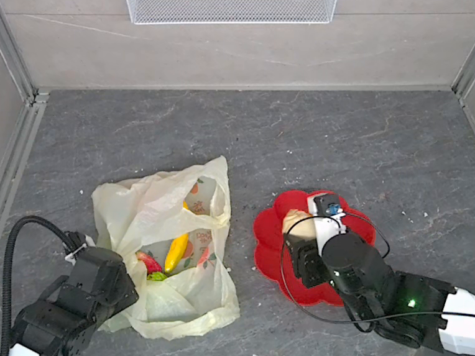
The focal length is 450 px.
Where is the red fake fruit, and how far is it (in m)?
(152, 266), 0.891 m
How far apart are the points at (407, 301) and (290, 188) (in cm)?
48.5
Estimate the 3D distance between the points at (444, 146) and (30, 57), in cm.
107.2
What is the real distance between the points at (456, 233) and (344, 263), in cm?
51.9
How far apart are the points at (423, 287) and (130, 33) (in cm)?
86.1
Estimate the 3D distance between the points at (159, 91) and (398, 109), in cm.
63.9
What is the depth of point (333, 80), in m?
1.244
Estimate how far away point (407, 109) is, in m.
1.194
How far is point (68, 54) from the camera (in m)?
1.163
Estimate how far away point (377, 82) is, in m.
1.249
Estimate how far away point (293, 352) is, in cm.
81.7
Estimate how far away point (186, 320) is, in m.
0.700
